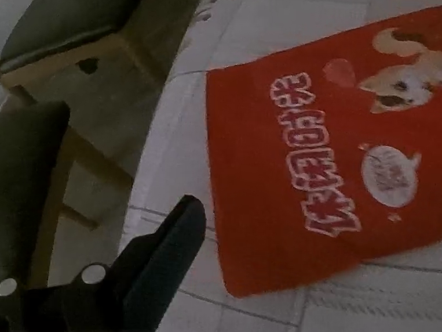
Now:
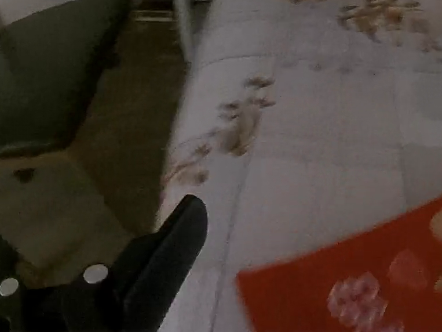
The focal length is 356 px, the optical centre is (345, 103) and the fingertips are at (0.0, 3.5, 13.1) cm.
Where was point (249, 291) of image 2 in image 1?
[211, 84]
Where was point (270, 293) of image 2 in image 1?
[227, 85]
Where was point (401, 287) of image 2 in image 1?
[330, 83]
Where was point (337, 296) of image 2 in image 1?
[276, 87]
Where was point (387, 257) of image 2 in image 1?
[325, 60]
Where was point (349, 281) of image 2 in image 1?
[288, 77]
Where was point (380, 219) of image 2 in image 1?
[331, 33]
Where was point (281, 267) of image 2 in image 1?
[241, 66]
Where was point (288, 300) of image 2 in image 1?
[238, 89]
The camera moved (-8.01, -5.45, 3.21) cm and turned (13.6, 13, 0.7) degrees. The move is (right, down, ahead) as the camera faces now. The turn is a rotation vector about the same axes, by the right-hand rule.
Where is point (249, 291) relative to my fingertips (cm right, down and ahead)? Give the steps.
In image 1: (211, 84)
Lens distortion: noticeable, but triangulation still works here
Without the rotation = (211, 84) rotated by (-13.6, -13, -0.7) degrees = (105, 175)
Shift in x = 105 − 249 = -144 px
Pixels from centre = 105 − 345 = -240 px
Depth = (focal length × move right − pixels from centre × move ahead) ÷ shift = (356 × (-8.01) − (-240) × 3.21) ÷ (-144) = (-2851.56 − (-770.4)) ÷ (-144) = -2081.16 ÷ (-144) = 14.5 cm
Right of the camera ≈ -4.4 cm
Down from the camera ≈ 8.8 cm
From the fingertips = (right, down, depth) − fingertips = (-4.4, 8.8, 14.5) − (0.0, 3.5, 13.1) = (-4.4, 5.3, 1.4) cm
Would the fingertips close on that exact spot? no
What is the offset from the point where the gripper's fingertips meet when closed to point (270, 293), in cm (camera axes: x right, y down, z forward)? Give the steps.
In image 1: (227, 85)
Lens distortion: noticeable, but triangulation still works here
Without the rotation = (227, 85) rotated by (-13.6, -13, -0.7) degrees = (125, 176)
Shift in x = 125 − 270 = -145 px
Pixels from centre = 125 − 345 = -220 px
Depth = (focal length × move right − pixels from centre × move ahead) ÷ shift = (356 × (-8.01) − (-220) × 3.21) ÷ (-145) = (-2851.56 − (-706.2)) ÷ (-145) = -2145.36 ÷ (-145) = 14.8 cm
Right of the camera ≈ -3.5 cm
Down from the camera ≈ 8.9 cm
From the fingertips = (right, down, depth) − fingertips = (-3.5, 8.9, 14.8) − (0.0, 3.5, 13.1) = (-3.5, 5.4, 1.7) cm
Would the fingertips close on that exact spot? no
